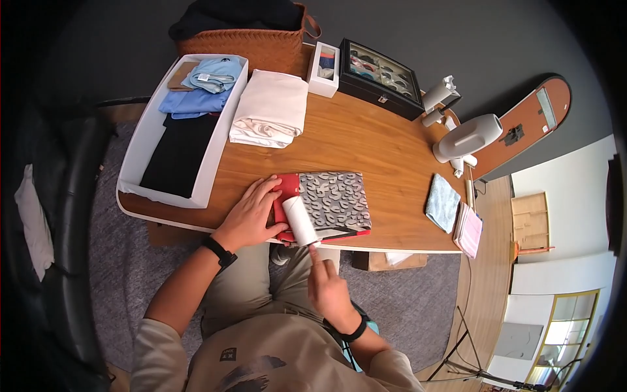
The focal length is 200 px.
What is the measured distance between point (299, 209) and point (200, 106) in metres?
0.327

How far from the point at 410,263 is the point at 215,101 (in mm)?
1344

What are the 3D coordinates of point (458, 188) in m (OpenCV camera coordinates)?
(0.630, -0.077, 0.717)

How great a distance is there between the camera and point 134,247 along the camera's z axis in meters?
0.856

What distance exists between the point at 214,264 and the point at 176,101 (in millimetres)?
405

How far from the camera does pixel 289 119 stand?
43.2 centimetres

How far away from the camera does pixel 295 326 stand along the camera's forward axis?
431 millimetres

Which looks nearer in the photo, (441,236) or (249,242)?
(249,242)

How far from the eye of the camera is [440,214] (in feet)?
1.994

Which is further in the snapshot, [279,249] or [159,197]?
[279,249]

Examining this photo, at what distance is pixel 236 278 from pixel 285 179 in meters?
0.310

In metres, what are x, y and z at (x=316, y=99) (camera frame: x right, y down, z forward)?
(0.003, -0.324, 0.551)

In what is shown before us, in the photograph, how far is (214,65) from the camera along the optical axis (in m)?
0.351

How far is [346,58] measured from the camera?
0.539 meters

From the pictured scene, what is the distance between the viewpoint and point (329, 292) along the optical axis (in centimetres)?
35.6

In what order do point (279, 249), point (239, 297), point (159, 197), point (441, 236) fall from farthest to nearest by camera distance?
point (279, 249) > point (441, 236) > point (239, 297) > point (159, 197)

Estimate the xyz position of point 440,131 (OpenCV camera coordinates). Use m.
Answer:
(0.574, -0.340, 0.746)

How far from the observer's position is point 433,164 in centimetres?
67.2

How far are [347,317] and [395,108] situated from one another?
682 millimetres

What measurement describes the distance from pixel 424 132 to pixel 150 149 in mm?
938

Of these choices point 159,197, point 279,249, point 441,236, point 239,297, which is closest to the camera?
point 159,197

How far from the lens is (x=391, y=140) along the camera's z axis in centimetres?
62.4
